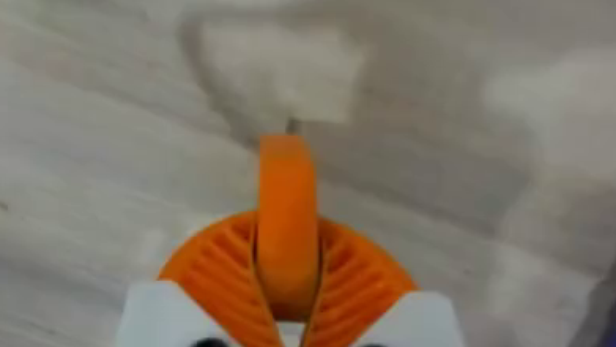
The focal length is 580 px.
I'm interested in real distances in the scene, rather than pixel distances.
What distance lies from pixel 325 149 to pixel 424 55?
6.5 cm

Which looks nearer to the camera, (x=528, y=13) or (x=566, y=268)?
(x=528, y=13)

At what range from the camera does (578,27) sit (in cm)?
27.6

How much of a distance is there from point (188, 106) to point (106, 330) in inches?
5.39

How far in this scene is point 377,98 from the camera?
285 millimetres

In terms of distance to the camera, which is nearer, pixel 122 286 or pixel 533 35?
pixel 533 35

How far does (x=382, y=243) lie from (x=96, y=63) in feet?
0.560

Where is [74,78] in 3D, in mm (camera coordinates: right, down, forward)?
(-115, -47, 282)

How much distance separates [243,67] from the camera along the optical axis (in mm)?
281

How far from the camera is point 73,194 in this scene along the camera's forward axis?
0.975ft

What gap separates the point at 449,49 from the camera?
10.98 inches

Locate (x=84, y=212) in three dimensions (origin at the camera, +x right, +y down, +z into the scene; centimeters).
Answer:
(-11.9, 2.1, 30.0)

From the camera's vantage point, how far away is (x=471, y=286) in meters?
0.310

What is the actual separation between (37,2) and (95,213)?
0.108 m

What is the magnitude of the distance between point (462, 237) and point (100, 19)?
0.211 m

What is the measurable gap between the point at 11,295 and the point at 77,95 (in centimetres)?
12.2

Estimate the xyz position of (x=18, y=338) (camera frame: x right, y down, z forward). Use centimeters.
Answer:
(-16.6, 9.4, 31.8)

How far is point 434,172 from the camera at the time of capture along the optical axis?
0.295m

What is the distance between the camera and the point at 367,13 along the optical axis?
274mm

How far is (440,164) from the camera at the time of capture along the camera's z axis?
11.56 inches

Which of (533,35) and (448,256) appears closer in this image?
(533,35)
